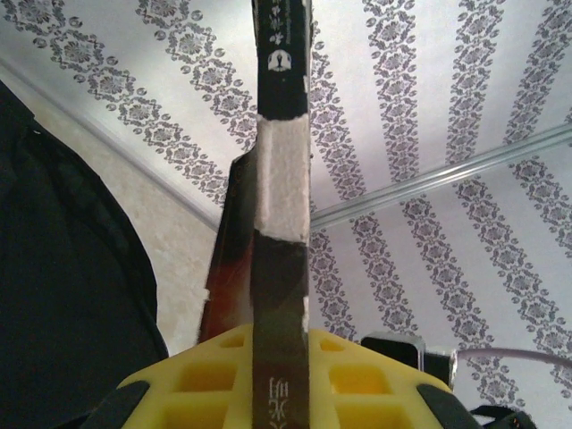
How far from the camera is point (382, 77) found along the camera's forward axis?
1.946 ft

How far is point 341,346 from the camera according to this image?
8.0cm

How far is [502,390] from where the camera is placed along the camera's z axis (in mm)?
679

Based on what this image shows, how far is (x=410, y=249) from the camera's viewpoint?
0.85 metres

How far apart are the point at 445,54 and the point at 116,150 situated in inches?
22.46

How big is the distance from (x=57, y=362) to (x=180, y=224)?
45.3 cm

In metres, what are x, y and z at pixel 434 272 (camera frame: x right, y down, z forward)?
(0.357, 0.126, 0.807)

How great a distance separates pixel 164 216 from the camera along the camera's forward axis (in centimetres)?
65.7

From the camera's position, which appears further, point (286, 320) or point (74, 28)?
point (74, 28)

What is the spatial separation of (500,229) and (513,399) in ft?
1.15

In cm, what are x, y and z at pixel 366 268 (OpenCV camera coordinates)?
(21.4, 12.6, 86.7)

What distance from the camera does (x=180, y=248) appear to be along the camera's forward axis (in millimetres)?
672

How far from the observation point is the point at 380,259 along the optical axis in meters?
0.86

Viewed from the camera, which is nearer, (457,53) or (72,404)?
(72,404)

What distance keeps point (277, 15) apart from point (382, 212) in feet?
2.90

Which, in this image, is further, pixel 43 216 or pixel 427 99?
pixel 427 99

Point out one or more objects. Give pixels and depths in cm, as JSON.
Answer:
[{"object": "book", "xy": [279, 224], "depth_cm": 6.1}]

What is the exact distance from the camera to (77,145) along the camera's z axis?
49.7cm
